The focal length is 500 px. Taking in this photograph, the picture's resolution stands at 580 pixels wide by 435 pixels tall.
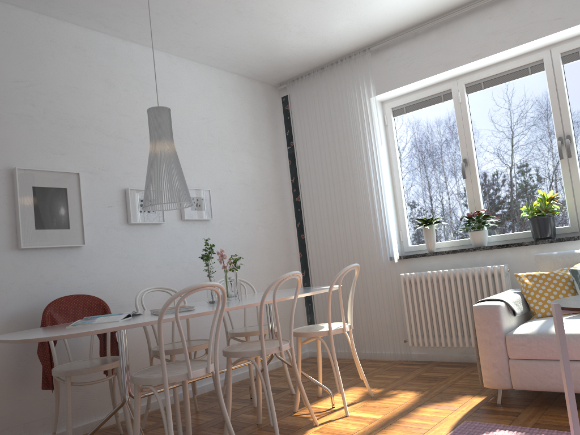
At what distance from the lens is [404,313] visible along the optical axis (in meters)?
4.46

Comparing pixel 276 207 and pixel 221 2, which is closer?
pixel 221 2

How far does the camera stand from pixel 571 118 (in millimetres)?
3883

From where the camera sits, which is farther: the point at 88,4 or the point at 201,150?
the point at 201,150

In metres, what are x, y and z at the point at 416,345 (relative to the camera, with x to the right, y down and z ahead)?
(1.06, 1.00, 4.23)

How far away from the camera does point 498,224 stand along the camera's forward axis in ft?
14.0

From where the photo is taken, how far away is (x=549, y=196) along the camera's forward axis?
12.6 ft

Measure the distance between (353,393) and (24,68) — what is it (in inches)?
126

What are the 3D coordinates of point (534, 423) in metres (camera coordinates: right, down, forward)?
(1.27, 1.02, 2.60)

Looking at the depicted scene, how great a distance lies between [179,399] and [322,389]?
1164 mm

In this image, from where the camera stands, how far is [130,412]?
2.53m

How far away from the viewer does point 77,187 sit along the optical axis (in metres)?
3.52

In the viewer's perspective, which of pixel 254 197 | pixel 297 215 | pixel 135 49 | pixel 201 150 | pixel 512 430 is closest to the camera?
pixel 512 430

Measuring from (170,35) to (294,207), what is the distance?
214 cm

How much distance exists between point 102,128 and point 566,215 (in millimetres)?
3635

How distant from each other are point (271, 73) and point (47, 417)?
3.61 m

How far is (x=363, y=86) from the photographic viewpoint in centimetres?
471

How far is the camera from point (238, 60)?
4.67 meters

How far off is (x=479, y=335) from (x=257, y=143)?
2.96 meters

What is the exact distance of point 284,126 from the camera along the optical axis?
5.43 meters

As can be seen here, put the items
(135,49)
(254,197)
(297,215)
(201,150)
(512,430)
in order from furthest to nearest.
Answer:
(297,215) → (254,197) → (201,150) → (135,49) → (512,430)

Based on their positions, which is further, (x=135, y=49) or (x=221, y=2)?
(x=135, y=49)

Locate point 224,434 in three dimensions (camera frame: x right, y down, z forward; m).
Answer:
(-0.37, 1.17, 2.82)
